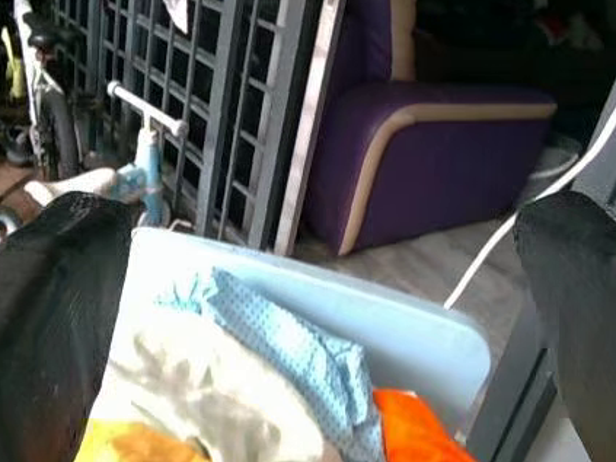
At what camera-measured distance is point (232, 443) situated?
41.7 cm

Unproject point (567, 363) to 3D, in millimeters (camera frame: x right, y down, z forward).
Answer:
(38, 19, 90)

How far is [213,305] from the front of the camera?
1.658 feet

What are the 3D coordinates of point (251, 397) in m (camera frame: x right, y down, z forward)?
(-0.044, 0.128, 0.466)

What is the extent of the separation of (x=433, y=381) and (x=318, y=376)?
4.68 inches

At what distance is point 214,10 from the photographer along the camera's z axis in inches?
53.24

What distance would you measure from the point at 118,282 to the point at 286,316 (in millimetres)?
432

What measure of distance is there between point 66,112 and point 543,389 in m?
1.24

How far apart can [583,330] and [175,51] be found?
1.56 metres

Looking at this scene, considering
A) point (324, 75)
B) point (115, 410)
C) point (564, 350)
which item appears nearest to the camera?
point (564, 350)

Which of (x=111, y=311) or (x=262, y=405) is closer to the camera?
(x=111, y=311)

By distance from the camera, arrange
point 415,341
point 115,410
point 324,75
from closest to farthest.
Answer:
point 115,410 → point 415,341 → point 324,75

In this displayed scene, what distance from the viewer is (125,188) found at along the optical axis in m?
1.41

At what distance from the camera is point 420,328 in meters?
0.54

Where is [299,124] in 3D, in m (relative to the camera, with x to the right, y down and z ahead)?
(-0.019, -0.253, 1.381)

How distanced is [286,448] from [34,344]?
39.9 cm

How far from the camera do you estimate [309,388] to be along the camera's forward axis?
49.9cm

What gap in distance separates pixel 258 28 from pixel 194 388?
1.00m

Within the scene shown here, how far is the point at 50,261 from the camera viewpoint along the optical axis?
0.07 metres

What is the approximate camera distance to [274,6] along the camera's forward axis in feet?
4.10

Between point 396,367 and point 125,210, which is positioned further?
point 396,367

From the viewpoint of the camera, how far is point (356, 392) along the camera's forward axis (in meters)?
0.50

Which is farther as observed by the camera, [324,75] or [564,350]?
[324,75]
